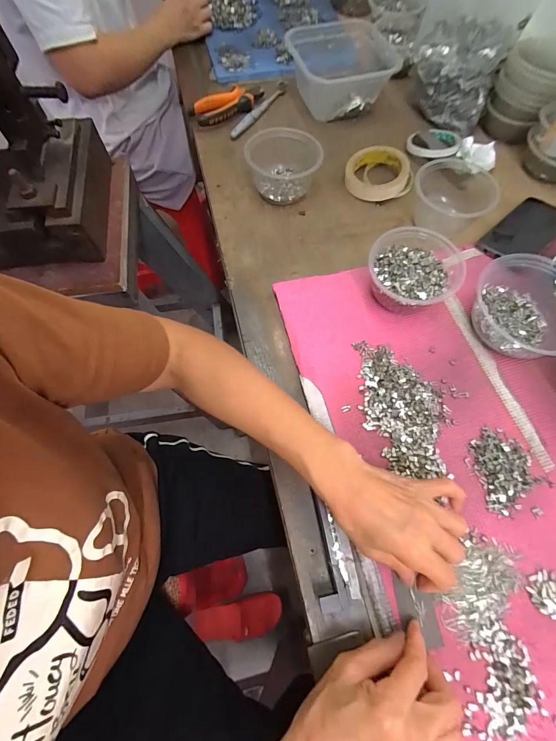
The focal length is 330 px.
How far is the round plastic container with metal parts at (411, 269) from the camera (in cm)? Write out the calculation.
Edge pixels: (368, 269), (466, 269)
Actual size ≈ 12.8 cm
Apparent size = 466 − 368 = 98 px
Depth = focal length × actual size / apparent size = 330 × 12.8 / 98 = 43.1 cm
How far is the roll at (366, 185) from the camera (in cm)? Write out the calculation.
Edge pixels: (344, 174), (412, 174)
Actual size ≈ 11.1 cm
Apparent size = 412 − 344 = 68 px
Depth = focal length × actual size / apparent size = 330 × 11.1 / 68 = 53.9 cm
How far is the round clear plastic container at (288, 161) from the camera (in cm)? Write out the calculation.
Edge pixels: (243, 156), (323, 156)
Actual size ≈ 12.5 cm
Apparent size = 323 − 243 = 80 px
Depth = focal length × actual size / apparent size = 330 × 12.5 / 80 = 51.6 cm
